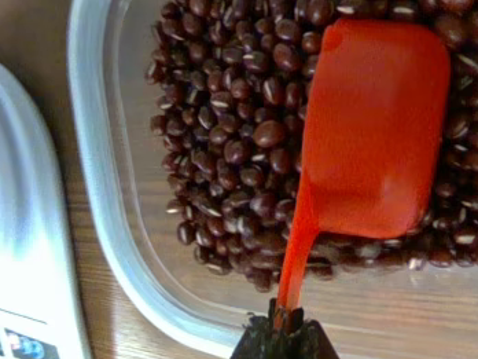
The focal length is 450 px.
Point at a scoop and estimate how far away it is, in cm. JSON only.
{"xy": [381, 83], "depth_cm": 10.2}
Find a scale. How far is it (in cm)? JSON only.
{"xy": [8, 286], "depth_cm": 27.2}
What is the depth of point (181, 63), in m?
0.136
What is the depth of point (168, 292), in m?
0.128
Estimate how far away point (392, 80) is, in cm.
10.2
